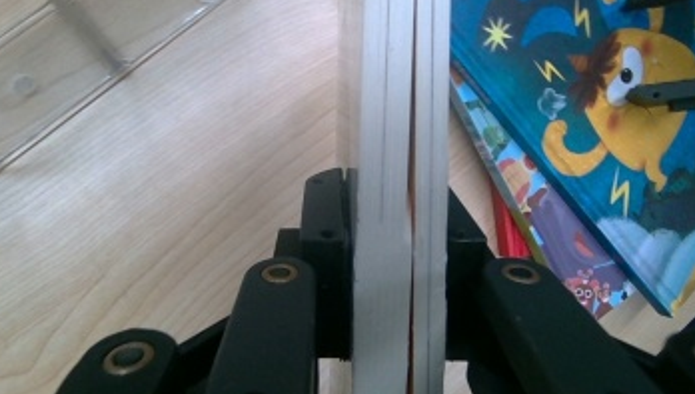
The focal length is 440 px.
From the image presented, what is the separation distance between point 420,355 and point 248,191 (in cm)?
17.2

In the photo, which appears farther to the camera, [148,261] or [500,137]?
[500,137]

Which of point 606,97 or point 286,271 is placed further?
point 606,97

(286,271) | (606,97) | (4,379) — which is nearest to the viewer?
(286,271)

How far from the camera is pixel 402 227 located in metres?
0.073

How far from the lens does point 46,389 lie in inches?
8.16

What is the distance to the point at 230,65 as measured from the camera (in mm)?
227

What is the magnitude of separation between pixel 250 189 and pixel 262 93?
0.052m

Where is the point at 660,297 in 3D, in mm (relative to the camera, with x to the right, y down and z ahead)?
(180, 58, 255)

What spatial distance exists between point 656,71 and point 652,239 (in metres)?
0.096

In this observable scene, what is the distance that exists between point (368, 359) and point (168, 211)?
177mm

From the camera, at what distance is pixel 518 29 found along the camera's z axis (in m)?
0.233

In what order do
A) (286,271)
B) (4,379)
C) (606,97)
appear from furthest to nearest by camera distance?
(606,97)
(4,379)
(286,271)

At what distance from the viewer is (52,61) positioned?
8.14 inches

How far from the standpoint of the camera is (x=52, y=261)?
208 mm

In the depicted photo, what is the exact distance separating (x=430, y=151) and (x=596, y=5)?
23.2cm

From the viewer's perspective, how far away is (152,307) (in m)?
0.219

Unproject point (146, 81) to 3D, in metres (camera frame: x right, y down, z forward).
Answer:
(-0.103, -0.059, 0.217)

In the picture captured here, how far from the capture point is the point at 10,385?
0.668 ft

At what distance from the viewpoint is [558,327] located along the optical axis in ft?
0.208

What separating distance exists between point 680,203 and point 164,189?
0.951ft

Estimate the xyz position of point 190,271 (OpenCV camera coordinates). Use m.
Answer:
(-0.082, 0.039, 0.223)

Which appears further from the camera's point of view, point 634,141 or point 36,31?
point 634,141
